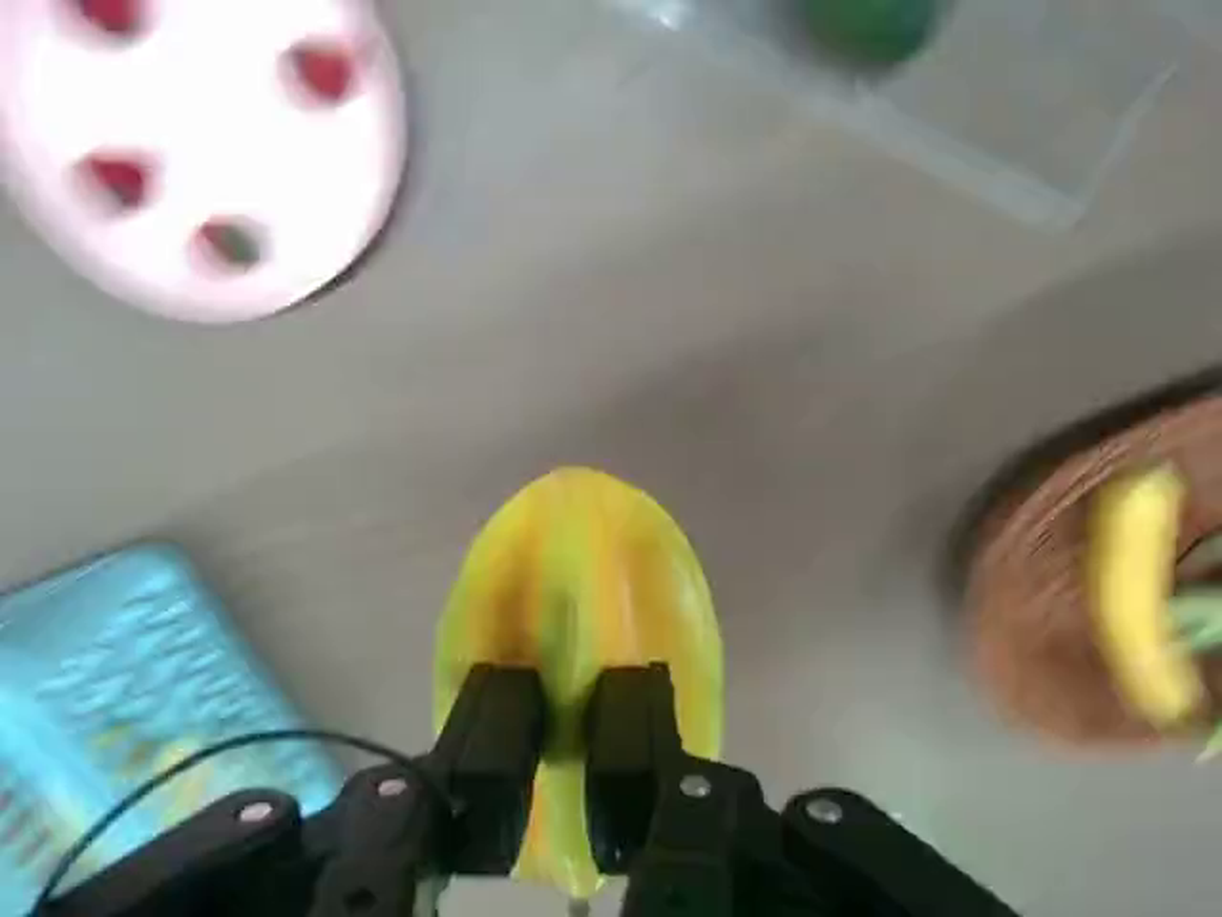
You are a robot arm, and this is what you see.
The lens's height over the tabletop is 44.0 centimetres.
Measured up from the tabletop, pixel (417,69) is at 0.0 centimetres.
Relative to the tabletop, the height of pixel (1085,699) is 2.9 centimetres.
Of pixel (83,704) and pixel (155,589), pixel (155,589) is lower.
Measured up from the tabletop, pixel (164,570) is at 1.5 centimetres.
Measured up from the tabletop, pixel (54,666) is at 13.0 centimetres.
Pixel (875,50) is 7.1 centimetres above the tabletop.
